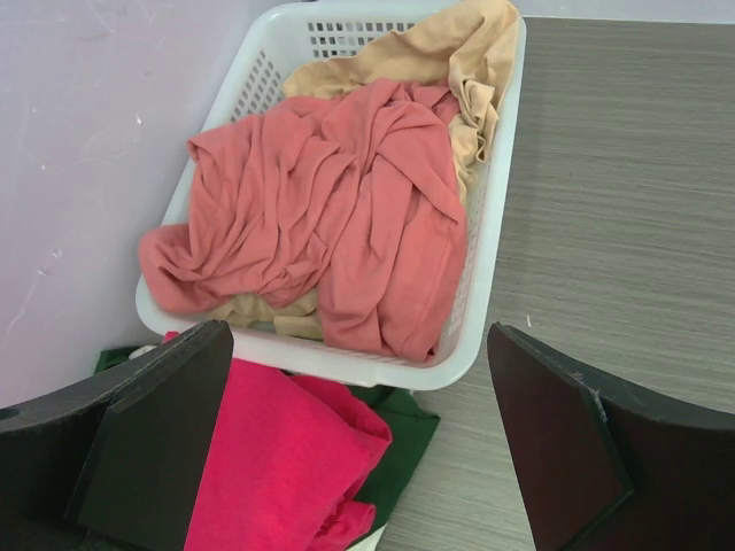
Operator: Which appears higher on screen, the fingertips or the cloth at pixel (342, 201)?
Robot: the cloth at pixel (342, 201)
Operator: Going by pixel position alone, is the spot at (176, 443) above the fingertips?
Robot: no
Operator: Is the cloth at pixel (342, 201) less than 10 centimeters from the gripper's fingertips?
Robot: no
